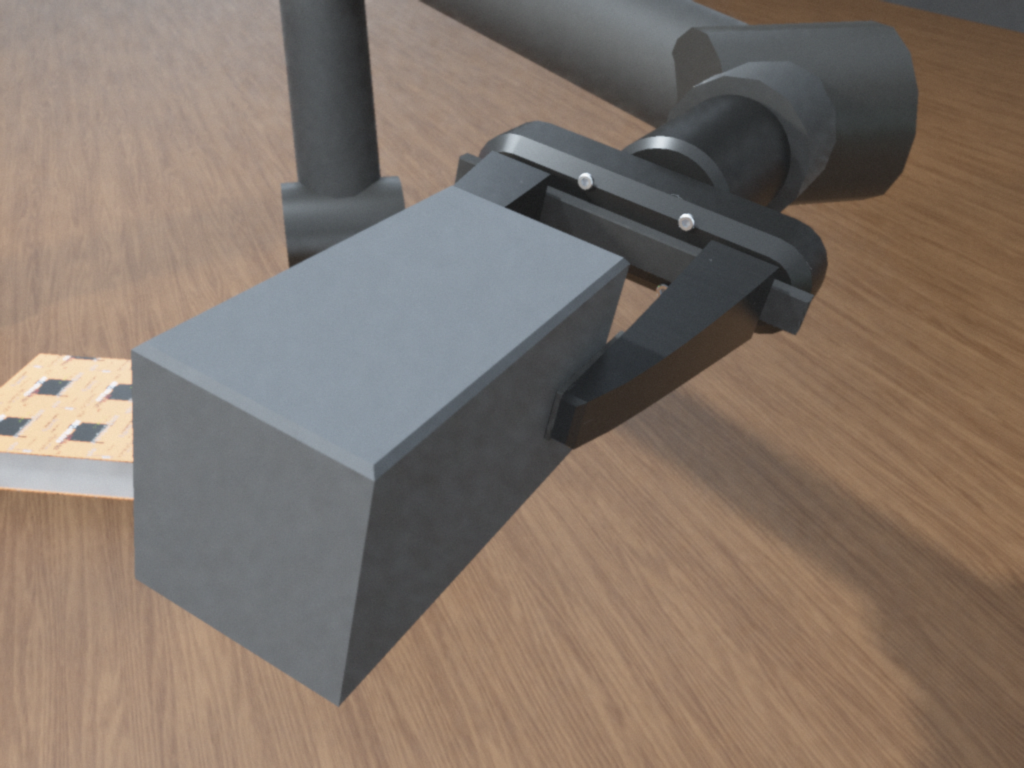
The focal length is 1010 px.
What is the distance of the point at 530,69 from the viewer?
192.9 cm

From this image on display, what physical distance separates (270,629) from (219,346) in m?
0.05

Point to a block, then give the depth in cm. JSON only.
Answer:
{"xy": [359, 428], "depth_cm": 16.1}

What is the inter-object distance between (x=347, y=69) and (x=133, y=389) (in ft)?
1.87

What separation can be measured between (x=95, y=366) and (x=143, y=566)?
67.4 cm

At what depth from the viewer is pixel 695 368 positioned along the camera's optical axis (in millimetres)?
264

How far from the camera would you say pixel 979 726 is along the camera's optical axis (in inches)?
21.19

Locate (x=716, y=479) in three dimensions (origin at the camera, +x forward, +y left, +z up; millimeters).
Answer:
(738, -150, -70)

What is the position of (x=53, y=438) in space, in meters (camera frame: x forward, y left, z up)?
(0.719, 0.328, -0.039)

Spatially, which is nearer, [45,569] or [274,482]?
[274,482]

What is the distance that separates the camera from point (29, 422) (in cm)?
73.8

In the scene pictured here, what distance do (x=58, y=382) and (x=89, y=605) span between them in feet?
0.79

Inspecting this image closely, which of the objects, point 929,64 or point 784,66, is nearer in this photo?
point 784,66

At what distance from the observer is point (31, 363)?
2.681ft

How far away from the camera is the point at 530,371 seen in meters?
0.20

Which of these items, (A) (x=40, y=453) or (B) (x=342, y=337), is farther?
(A) (x=40, y=453)

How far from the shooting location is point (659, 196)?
30.3cm

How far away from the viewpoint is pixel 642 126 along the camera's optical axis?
157.8 cm
